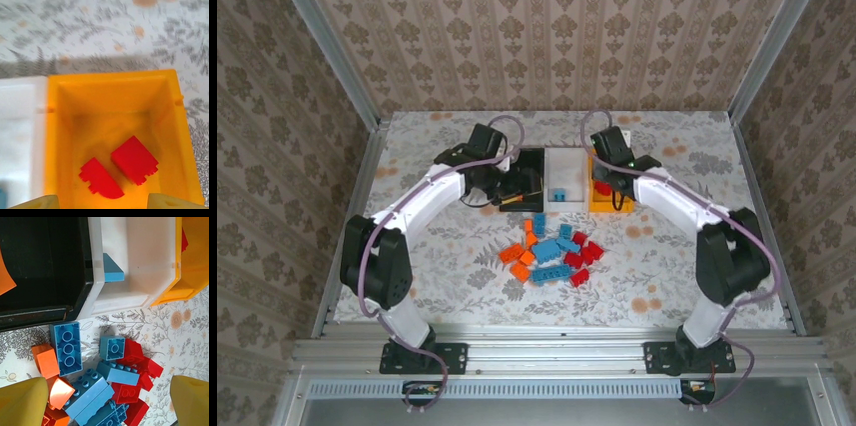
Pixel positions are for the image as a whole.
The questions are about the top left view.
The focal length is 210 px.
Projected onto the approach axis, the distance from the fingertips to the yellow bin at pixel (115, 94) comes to 5.2 in.
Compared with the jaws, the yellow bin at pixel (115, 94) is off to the right.
